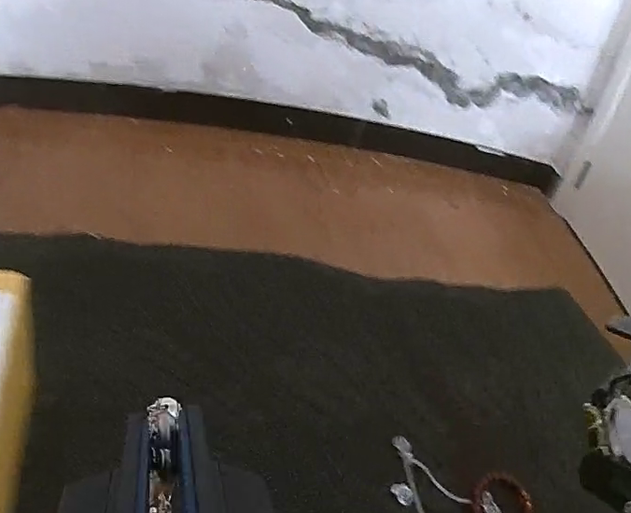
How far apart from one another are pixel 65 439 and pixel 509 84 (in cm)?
180.4

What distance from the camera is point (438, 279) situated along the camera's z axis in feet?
4.753

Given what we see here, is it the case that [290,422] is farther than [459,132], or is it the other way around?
[459,132]

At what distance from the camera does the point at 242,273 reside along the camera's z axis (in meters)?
0.542

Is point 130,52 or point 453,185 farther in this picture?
point 453,185

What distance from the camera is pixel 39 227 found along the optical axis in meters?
1.147

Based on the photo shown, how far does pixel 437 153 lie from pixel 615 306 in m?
0.776

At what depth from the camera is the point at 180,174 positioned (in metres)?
1.446

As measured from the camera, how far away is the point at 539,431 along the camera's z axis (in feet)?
1.668

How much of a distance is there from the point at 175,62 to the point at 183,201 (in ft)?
1.488

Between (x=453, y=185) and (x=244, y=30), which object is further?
(x=453, y=185)

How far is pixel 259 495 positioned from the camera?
0.090 metres

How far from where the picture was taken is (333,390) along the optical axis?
468mm

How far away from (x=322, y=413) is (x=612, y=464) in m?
0.262

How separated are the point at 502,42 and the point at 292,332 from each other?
1547 millimetres

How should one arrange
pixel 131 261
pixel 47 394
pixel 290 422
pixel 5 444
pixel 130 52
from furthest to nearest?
pixel 130 52
pixel 131 261
pixel 290 422
pixel 47 394
pixel 5 444

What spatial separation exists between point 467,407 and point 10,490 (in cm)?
38.6

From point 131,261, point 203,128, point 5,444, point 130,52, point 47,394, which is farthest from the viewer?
point 203,128

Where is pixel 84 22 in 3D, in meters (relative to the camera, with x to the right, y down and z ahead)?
(-0.596, -0.655, 1.387)

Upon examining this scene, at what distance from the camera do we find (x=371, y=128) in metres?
1.785

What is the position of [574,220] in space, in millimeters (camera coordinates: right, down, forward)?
(947, -133, 1916)

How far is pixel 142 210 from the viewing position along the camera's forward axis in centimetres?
129.5

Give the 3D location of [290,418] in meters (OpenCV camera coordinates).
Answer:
(-0.016, 0.124, 0.432)
